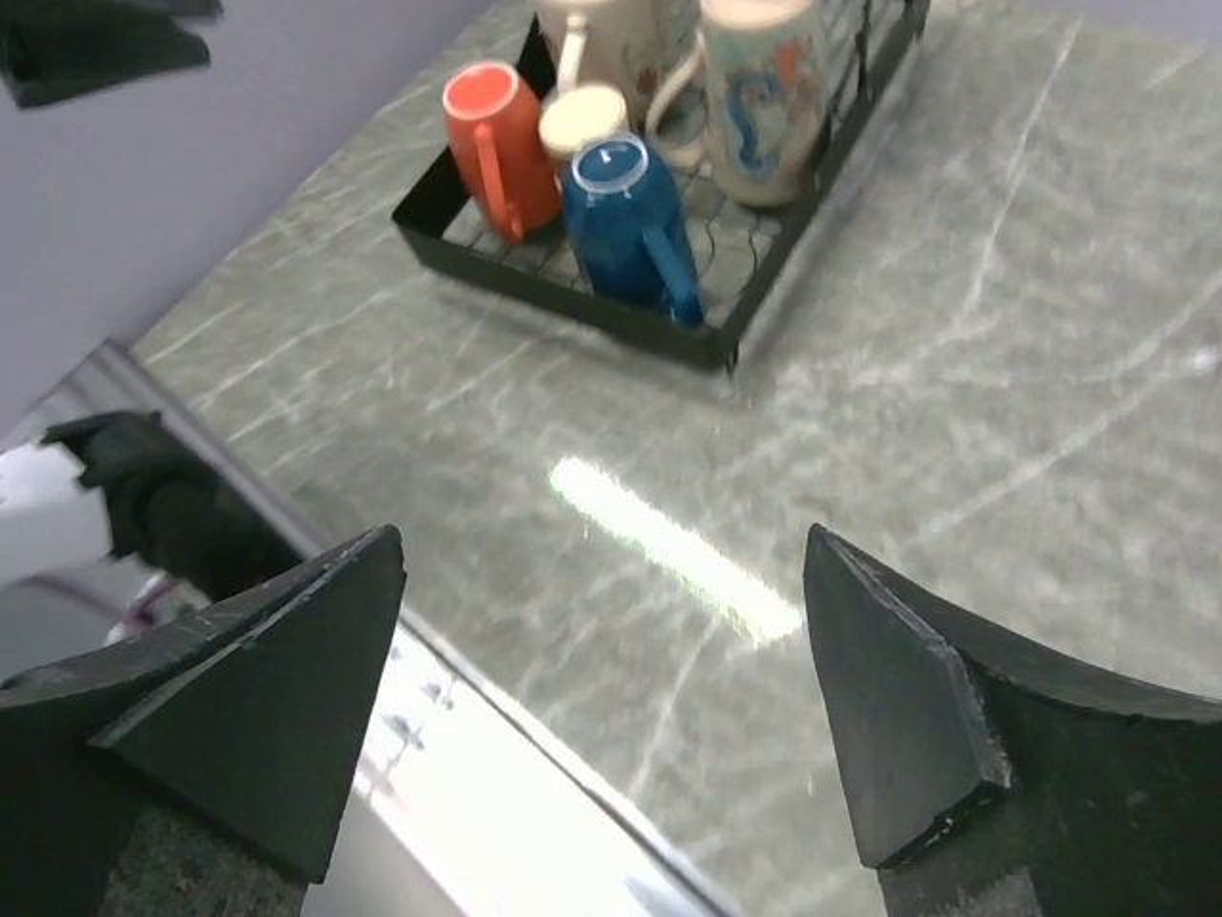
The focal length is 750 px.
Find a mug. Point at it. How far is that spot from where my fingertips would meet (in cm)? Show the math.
Where the fingertips would meet: pixel (599, 548), depth: about 14.9 cm
Mug: pixel (757, 48), depth: about 45.7 cm
Ahead = object depth - fingertip depth = 45.7 - 14.9 = 30.8 cm
Right of the fingertips: about 8.6 cm
Down from the fingertips: about -26.7 cm
Straight-line distance = sqrt(ahead^2 + right^2 + down^2) = sqrt(30.8^2 + 8.6^2 + (-26.7)^2) = 41.7 cm
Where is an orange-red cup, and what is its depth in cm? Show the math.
Position in the image: (489, 104)
Edge pixels: (481, 61), (519, 239)
Size in the image = sqrt((519 - 481)^2 + (239 - 61)^2) = 182 px
True size: about 12.8 cm
Depth = focal length * true size / size in the image = 750 * 12.8 / 182 = 52.7 cm
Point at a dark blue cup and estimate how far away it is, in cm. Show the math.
Position in the image: (621, 195)
Edge pixels: (573, 248), (685, 223)
Size in the image = sqrt((685 - 573)^2 + (248 - 223)^2) = 115 px
True size: about 7.4 cm
Depth = focal length * true size / size in the image = 750 * 7.4 / 115 = 48.3 cm
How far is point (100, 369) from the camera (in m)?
0.68
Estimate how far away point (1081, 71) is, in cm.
59.1
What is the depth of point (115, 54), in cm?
33.6
